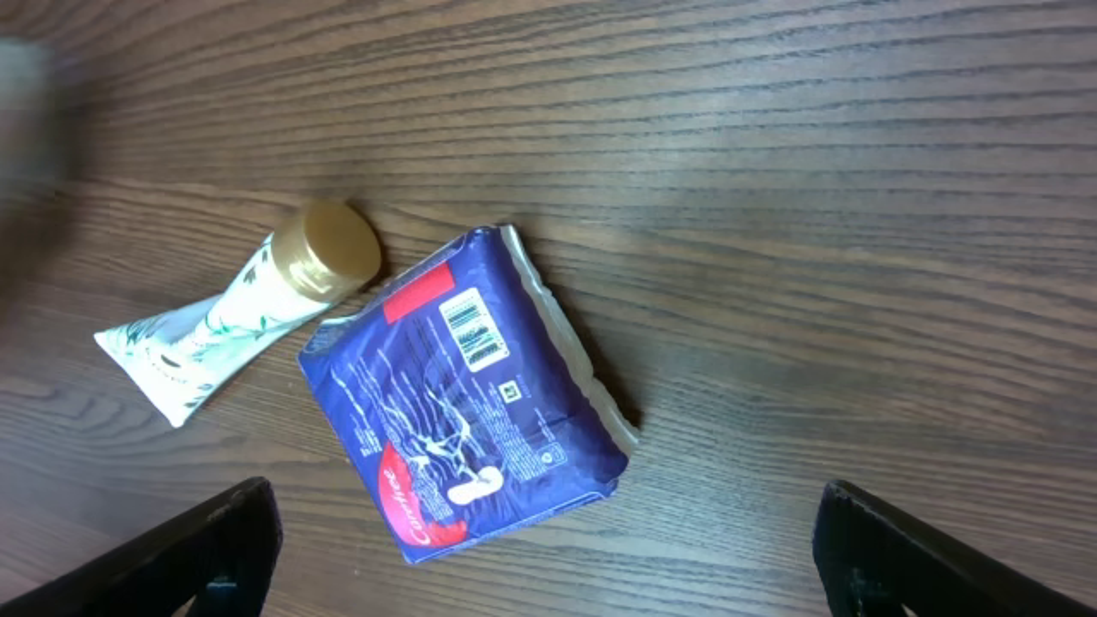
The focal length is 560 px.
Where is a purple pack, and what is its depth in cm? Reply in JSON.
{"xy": [485, 434], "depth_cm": 24.3}
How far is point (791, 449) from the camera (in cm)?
26.1
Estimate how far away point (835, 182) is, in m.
0.23
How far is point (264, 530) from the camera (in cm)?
9.1
